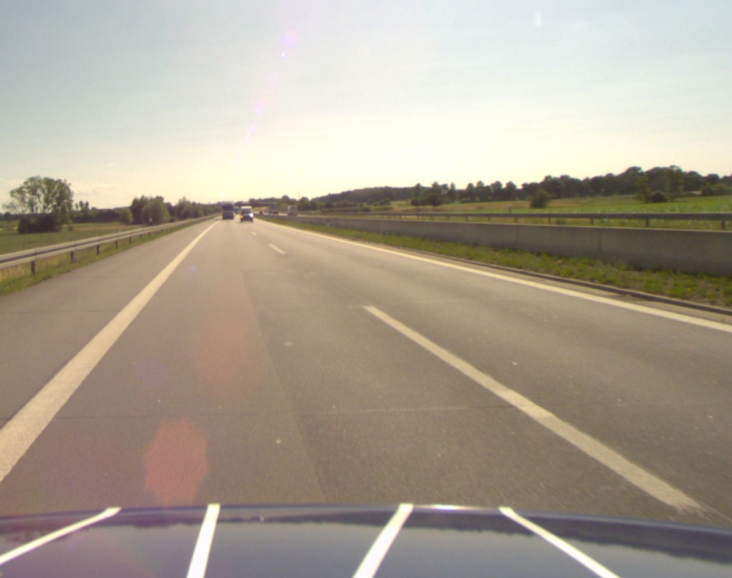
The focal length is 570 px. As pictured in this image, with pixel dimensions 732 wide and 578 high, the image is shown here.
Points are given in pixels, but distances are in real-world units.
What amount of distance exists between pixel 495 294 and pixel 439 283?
5.92ft

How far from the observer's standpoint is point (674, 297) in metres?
11.0

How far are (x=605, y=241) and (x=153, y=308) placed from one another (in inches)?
388

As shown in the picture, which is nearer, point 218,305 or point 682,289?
point 218,305

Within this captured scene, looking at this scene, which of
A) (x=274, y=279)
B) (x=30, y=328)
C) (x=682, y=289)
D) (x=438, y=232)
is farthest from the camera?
(x=438, y=232)

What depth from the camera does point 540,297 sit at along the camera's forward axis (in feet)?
37.1

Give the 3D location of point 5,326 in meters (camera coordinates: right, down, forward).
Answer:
(-5.46, 0.65, 7.71)

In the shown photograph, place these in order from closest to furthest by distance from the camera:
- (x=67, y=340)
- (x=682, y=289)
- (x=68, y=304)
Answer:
(x=67, y=340)
(x=68, y=304)
(x=682, y=289)

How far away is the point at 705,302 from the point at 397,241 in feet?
50.7

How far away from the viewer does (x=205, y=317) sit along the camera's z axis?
8.77 meters

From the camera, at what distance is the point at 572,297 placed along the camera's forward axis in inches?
442

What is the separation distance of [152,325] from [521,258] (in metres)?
10.9

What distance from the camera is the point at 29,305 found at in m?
9.57

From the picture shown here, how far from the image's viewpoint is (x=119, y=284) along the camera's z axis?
1272cm

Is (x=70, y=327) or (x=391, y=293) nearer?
(x=70, y=327)

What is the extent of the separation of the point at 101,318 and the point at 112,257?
13414mm

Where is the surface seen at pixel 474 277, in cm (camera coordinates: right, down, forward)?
(224, -32, 1417)

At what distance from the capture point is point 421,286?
12.6 metres

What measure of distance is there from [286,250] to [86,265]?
26.4 feet

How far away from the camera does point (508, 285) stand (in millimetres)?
12888

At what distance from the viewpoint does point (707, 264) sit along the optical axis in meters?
11.6

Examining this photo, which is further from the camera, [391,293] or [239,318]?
[391,293]

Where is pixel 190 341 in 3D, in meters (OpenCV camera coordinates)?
(-2.30, 0.71, 7.23)
